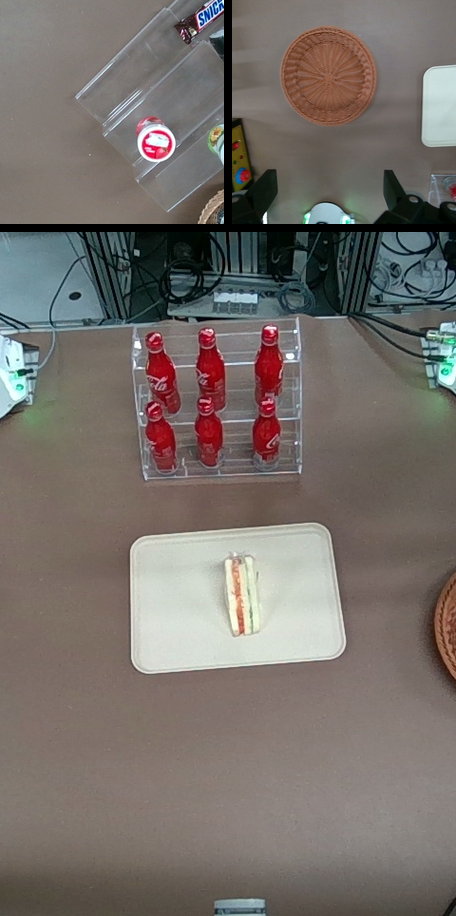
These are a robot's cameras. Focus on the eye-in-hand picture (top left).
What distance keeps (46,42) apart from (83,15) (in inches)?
3.30

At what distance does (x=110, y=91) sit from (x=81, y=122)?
8.6 cm

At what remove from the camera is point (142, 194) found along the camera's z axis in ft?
2.071

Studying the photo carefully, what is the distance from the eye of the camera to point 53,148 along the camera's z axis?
24.34 inches

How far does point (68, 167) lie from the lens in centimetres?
62.5

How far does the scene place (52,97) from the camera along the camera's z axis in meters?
0.598

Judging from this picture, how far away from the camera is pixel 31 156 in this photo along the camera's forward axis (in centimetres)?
62.3

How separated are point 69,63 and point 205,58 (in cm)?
25.6

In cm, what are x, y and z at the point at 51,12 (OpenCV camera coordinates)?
(-11.1, -18.1, 56.8)

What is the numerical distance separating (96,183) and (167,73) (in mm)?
269

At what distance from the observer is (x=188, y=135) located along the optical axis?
1.942 ft

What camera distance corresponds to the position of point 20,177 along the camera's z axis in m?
0.633

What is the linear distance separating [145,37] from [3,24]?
0.263 meters

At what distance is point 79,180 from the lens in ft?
2.066

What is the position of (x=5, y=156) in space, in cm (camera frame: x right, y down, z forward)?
(-22.2, 9.3, 62.5)

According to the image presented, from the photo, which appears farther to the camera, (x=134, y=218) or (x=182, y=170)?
(x=134, y=218)

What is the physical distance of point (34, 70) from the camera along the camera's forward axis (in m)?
0.588

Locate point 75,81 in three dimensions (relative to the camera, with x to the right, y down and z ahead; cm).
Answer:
(-7.2, -5.9, 59.1)

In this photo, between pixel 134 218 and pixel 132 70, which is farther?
pixel 134 218

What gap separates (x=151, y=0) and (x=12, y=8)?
253 millimetres
